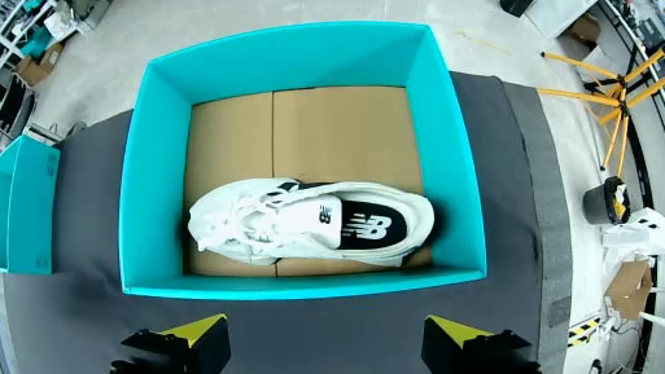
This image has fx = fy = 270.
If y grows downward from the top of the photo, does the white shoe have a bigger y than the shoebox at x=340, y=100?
yes

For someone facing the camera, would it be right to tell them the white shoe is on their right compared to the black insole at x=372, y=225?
yes

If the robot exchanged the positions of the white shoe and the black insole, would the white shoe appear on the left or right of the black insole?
right

